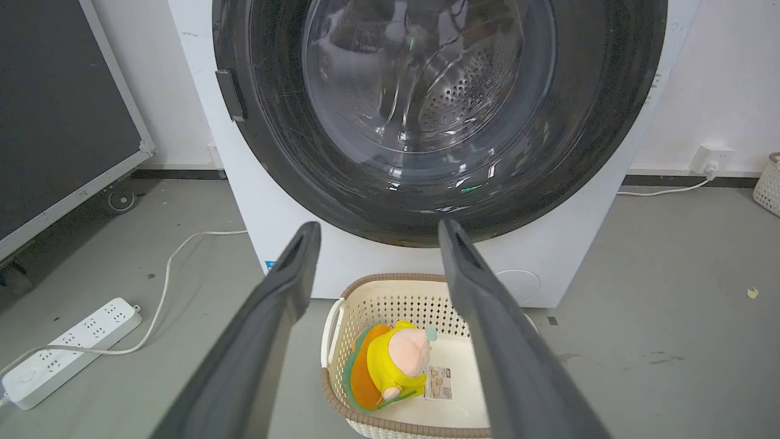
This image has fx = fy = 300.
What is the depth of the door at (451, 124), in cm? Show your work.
Real size ≈ 47.5 cm
Edge pixels: (237, 124), (632, 124)
Size in pixels = 632 − 237 = 395 px
Distance = focal length × real size / size in pixels = 300 × 47.5 / 395 = 36.1 cm
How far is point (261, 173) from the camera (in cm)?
46.2
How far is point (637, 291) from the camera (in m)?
0.665
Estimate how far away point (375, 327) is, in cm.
53.9
